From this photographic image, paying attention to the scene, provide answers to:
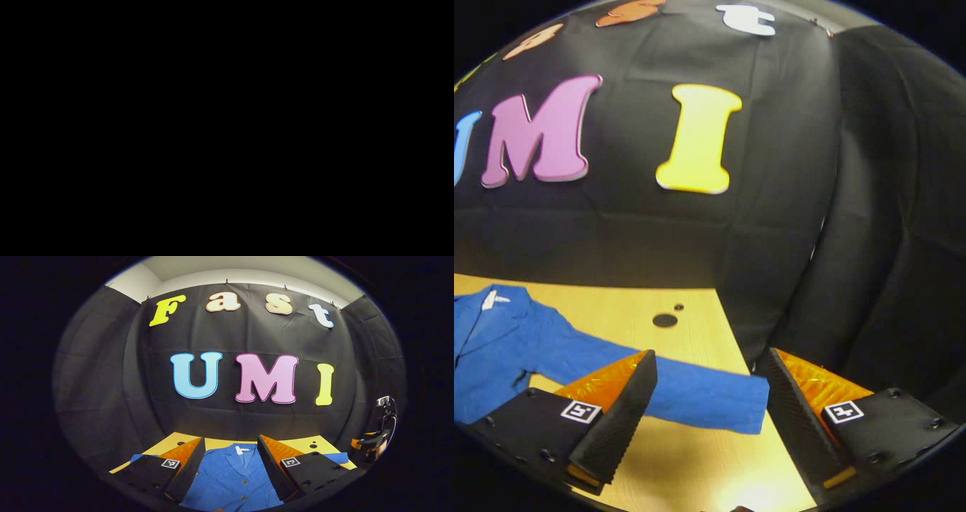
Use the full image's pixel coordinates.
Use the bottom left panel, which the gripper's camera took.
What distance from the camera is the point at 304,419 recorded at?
630 millimetres

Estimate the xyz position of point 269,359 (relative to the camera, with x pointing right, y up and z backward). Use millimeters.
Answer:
(238, 160, -636)

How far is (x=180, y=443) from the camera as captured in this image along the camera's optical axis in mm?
659

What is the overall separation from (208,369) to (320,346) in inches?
29.82

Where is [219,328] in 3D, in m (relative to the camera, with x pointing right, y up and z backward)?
(-0.046, 0.393, -0.674)

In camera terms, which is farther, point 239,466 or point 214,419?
point 214,419

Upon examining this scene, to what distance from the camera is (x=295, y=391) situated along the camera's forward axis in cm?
62.4

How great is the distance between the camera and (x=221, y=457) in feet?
1.76

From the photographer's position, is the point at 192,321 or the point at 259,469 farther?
the point at 192,321

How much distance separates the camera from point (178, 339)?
710 mm

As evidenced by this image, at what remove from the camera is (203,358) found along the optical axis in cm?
69.9

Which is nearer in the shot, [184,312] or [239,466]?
[239,466]

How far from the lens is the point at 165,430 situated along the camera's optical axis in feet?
2.75

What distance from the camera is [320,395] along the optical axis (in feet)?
1.94

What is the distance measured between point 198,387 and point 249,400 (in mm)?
323

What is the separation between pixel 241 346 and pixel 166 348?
1.679 feet

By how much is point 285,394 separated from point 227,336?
1.720 feet
